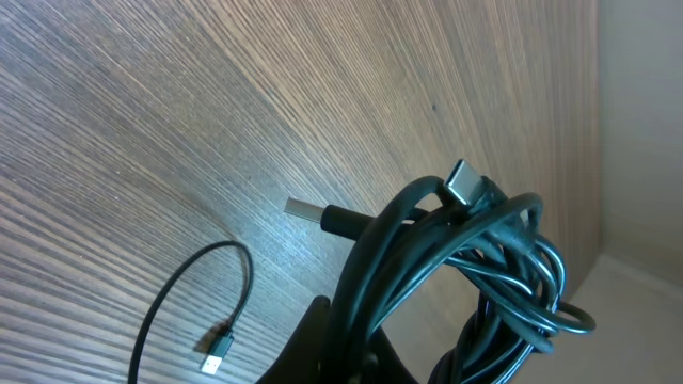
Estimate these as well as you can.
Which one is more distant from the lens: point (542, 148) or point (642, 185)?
point (642, 185)

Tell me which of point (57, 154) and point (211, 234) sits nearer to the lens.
Going with point (57, 154).

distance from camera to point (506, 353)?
Point (506, 353) sits about 11.7 cm away.

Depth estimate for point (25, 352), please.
19.4 cm from the camera.

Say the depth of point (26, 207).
It's roughly 17.1 cm from the lens.

